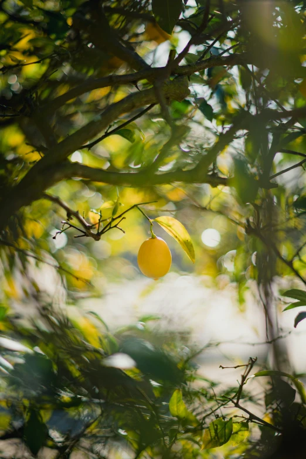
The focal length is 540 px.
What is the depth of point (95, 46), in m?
1.105
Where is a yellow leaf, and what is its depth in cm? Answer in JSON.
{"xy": [177, 234], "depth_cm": 97.5}
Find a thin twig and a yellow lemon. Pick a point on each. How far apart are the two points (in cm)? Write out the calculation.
Thin twig: at (118, 128), depth: about 98.9 cm
Yellow lemon: at (154, 258), depth: about 102.2 cm
Offset across the image: about 24.9 cm
Depth offset = 102.2 - 98.9 = 3.3 cm
Total distance = sqrt(offset across the image^2 + depth offset^2) = sqrt(24.9^2 + 3.3^2) = 25.1 cm
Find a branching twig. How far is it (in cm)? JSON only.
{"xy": [86, 224], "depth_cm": 99.2}
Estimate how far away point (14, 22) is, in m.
1.051
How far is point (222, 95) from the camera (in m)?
1.164
